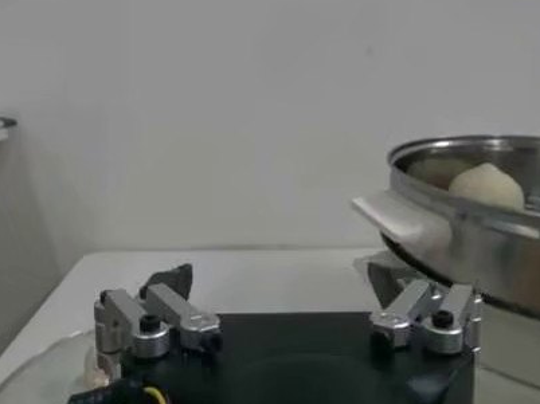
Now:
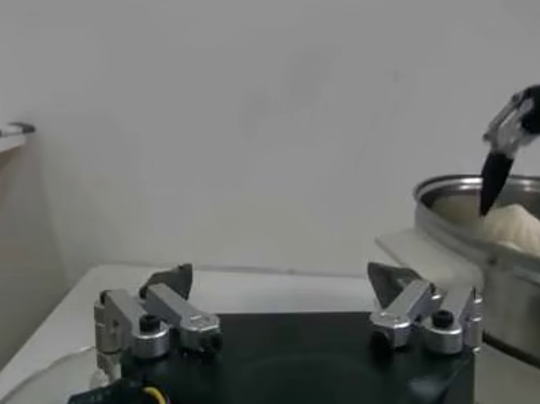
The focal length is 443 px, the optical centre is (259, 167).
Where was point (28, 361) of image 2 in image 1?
[25, 348]
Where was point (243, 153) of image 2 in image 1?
[225, 133]
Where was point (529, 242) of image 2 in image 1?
[499, 195]
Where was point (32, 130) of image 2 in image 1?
[14, 124]
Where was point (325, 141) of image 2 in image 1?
[304, 116]
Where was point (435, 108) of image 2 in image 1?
[410, 76]
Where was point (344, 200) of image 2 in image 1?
[326, 173]
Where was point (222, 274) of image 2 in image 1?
[211, 253]
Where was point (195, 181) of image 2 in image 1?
[179, 164]
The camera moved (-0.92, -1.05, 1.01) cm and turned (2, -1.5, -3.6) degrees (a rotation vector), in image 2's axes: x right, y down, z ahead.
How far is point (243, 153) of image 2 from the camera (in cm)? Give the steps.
Match in image 1: (225, 133)
Lens distortion: small
With the camera's turn undone = (225, 133) rotated by (-2, 1.5, 3.6) degrees = (238, 147)
Parallax in y = 147 - 153 = -6 px, too small to triangulate
Estimated depth ≈ 67.8 cm
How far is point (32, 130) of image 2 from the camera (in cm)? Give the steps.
Match in image 1: (14, 124)
Lens distortion: small
With the camera's turn undone = (14, 124) rotated by (-2, 1.5, 3.6) degrees = (32, 125)
Parallax in y = 125 - 130 = -5 px, too small to triangulate
Estimated depth ≈ 67.3 cm
